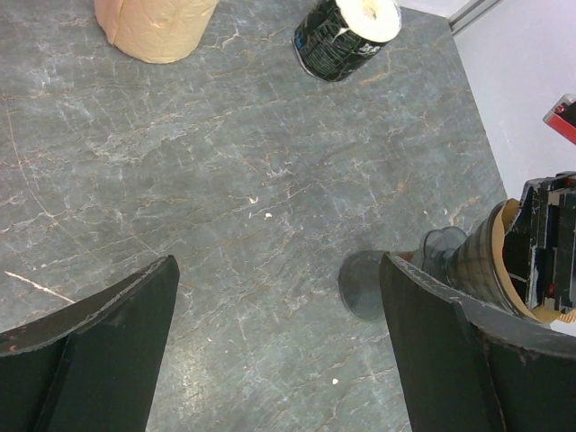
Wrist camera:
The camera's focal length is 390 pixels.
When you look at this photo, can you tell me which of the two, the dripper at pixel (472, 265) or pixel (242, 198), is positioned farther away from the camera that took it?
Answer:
It's pixel (242, 198).
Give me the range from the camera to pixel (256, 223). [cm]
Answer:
44.3 centimetres.
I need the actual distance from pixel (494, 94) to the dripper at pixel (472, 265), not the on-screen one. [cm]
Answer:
I'd say 57.9 centimetres.
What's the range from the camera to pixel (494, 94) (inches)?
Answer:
30.0 inches from the camera.
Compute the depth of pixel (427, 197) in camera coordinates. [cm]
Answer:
About 60.1 centimetres from the camera.
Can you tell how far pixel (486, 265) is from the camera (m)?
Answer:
It's about 0.307 metres away.
